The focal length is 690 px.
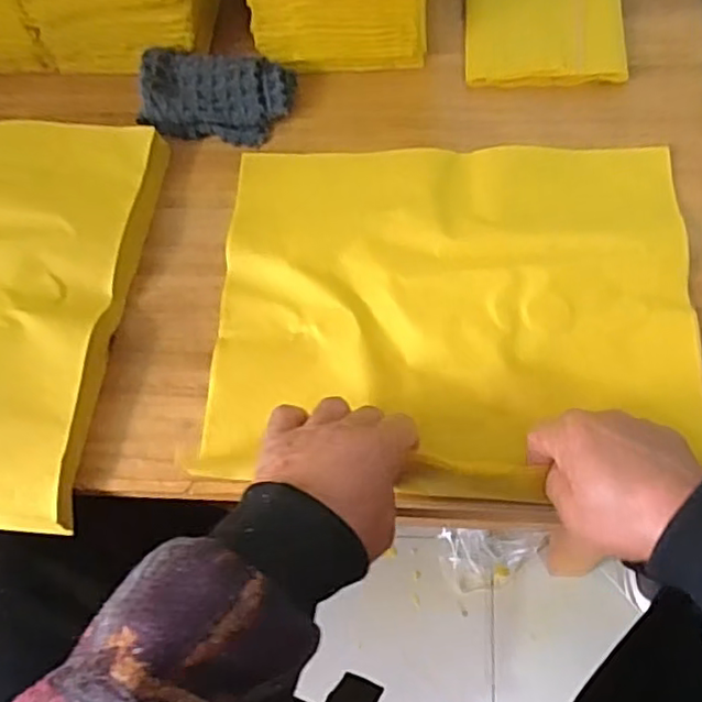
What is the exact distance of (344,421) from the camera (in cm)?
36.7

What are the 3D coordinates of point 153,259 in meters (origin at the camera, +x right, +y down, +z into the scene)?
(-0.136, -0.063, 0.523)

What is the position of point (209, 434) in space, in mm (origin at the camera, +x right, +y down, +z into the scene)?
(-87, 54, 452)

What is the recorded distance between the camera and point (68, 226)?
0.51 m

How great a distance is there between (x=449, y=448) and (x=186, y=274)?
0.23m

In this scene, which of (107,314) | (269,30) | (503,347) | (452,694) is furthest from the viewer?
(452,694)

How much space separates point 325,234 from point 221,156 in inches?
4.66

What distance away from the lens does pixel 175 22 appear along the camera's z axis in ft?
1.85

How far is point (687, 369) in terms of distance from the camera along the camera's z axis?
0.41 m

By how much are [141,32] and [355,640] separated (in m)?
0.65

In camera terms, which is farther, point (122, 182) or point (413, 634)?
point (413, 634)

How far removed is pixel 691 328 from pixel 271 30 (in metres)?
0.38

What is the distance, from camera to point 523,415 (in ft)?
1.36

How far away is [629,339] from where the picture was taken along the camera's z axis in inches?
16.85

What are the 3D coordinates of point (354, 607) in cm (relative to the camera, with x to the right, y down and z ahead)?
(0.6, 31.4, 82.4)

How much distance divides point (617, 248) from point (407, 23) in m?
0.23

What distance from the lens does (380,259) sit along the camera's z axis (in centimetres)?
47.7

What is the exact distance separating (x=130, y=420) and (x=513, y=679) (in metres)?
0.55

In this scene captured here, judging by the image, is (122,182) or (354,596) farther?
(354,596)

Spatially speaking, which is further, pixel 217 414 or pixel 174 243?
pixel 174 243

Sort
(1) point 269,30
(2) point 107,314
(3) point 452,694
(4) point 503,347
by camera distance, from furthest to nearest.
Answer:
(3) point 452,694, (1) point 269,30, (2) point 107,314, (4) point 503,347

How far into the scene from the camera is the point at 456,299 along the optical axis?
0.46m

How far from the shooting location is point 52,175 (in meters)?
0.53
